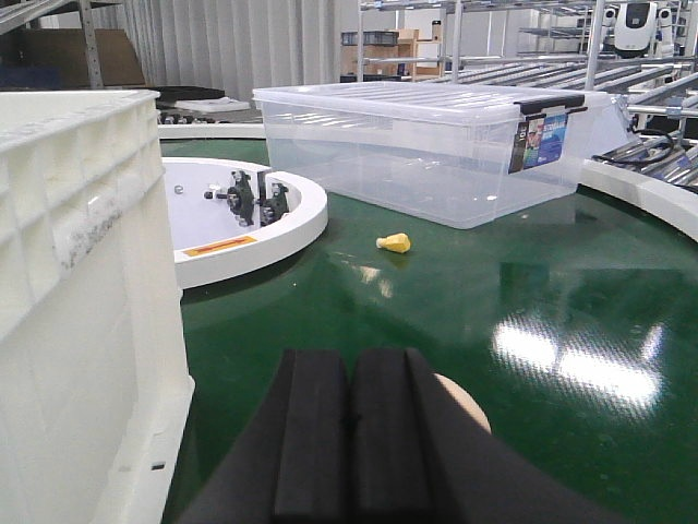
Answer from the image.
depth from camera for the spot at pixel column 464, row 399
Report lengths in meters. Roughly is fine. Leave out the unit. 0.37
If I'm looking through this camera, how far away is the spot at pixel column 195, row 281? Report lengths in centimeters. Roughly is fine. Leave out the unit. 58
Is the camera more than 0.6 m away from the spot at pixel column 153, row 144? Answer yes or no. No.
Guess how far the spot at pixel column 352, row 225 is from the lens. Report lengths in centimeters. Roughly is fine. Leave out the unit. 81
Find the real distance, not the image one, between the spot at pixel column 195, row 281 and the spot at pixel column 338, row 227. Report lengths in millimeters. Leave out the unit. 274
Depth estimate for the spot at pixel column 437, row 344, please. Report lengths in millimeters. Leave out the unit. 488
